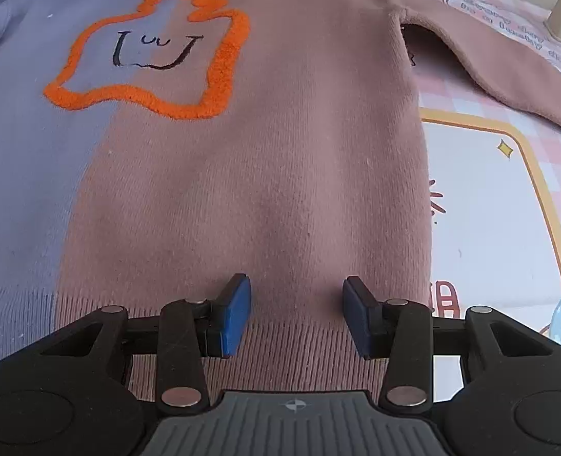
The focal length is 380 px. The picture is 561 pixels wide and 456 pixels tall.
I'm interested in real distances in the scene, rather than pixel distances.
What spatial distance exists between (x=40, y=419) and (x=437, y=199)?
21.4cm

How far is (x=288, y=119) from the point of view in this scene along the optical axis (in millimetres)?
184

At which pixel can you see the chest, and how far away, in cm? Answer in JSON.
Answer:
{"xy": [152, 58], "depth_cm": 23.6}

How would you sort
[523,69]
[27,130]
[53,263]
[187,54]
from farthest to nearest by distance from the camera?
[523,69]
[187,54]
[27,130]
[53,263]

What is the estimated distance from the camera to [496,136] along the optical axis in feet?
0.80

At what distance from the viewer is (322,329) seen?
0.14 m

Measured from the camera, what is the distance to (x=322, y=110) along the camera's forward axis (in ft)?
0.63

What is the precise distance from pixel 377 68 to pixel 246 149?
3.85 inches

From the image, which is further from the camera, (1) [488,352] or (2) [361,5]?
(2) [361,5]

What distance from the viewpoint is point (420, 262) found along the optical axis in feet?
0.50

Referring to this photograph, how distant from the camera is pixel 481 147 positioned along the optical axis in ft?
0.77

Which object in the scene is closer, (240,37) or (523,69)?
(240,37)

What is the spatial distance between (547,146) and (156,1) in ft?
1.15

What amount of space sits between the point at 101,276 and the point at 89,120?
0.314ft

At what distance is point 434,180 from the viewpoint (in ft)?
0.71

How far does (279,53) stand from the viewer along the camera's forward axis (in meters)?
0.22

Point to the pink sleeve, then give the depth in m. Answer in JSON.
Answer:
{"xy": [526, 83], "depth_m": 0.269}

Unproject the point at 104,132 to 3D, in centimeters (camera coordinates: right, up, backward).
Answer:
(-9.3, 4.9, -18.2)

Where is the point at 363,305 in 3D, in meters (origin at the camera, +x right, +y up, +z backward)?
(0.024, -0.023, -0.108)
